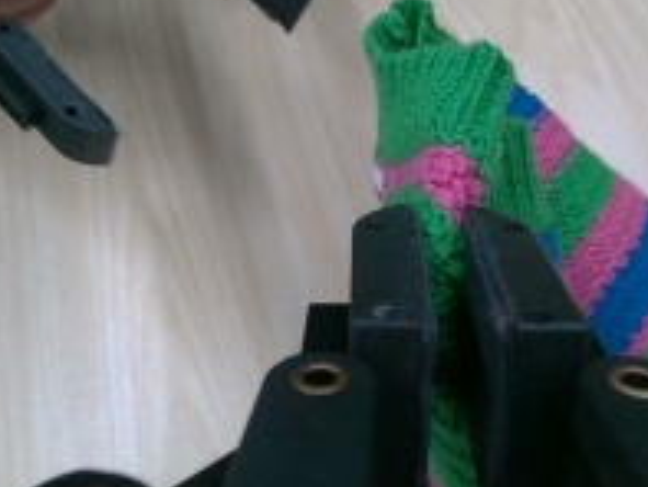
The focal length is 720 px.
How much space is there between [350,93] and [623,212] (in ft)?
0.402

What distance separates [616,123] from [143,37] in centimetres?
20.9

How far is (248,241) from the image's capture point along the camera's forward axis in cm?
26.9

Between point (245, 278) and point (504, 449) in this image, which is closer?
point (504, 449)

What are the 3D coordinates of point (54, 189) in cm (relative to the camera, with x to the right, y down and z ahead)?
(-10.8, -2.2, 29.2)

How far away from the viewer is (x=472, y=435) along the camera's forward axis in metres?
0.089

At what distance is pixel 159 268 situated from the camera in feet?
0.880

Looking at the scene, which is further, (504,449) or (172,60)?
(172,60)

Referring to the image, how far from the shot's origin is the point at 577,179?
22.8cm

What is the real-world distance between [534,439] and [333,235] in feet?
0.629

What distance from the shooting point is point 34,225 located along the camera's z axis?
28.5cm

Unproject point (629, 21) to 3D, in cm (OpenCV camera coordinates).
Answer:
(13.1, -9.5, 29.4)

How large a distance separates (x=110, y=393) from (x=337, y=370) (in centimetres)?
19.5

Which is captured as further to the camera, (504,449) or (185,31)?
(185,31)

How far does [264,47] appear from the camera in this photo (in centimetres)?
31.4

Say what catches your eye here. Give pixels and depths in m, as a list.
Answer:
- knit (597, 225): 0.222 m

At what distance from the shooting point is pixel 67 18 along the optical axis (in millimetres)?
339

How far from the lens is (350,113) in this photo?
0.954 feet
